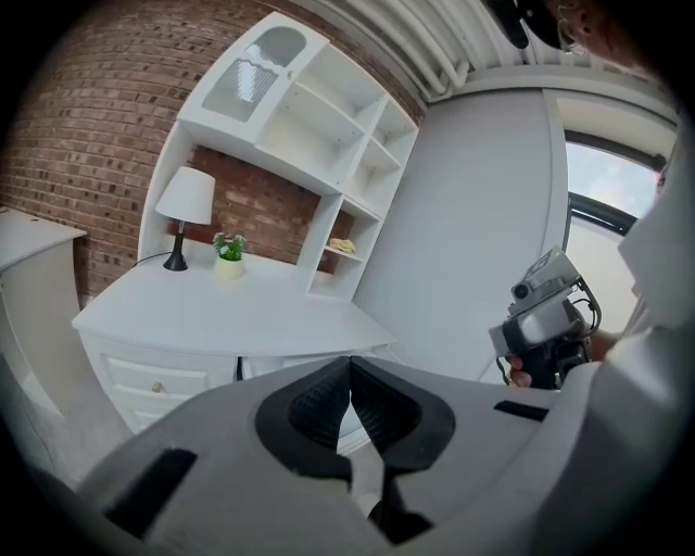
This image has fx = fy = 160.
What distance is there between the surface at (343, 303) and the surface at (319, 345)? about 42.9 centimetres
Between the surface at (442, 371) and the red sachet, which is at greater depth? I don't see the red sachet anywhere in the frame.
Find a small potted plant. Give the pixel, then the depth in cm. (228, 254), 54.9 centimetres
